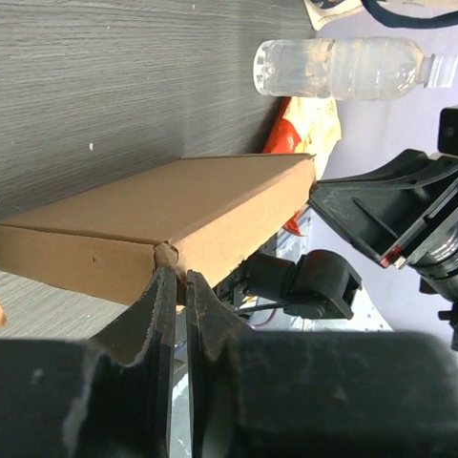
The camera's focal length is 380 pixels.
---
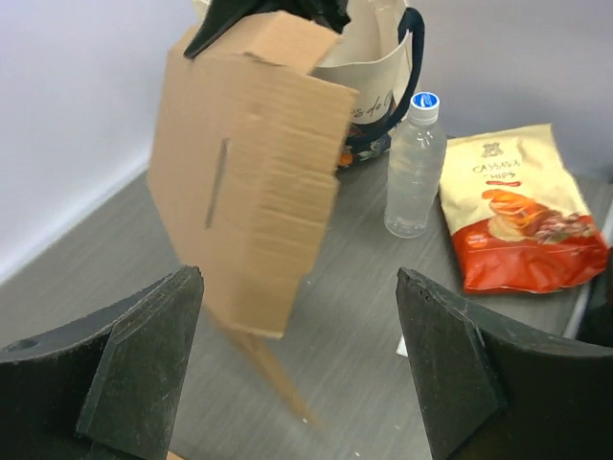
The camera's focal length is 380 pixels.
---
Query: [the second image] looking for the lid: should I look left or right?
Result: right
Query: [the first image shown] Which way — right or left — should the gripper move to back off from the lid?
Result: left
